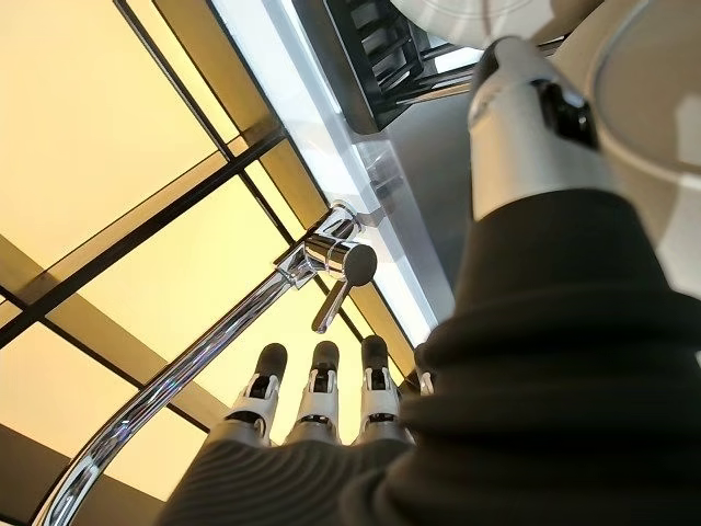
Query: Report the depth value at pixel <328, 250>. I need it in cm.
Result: Somewhere near 34.3 centimetres.
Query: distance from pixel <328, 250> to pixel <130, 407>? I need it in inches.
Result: About 9.0 inches.
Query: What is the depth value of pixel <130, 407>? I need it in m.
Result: 0.306 metres from the camera.
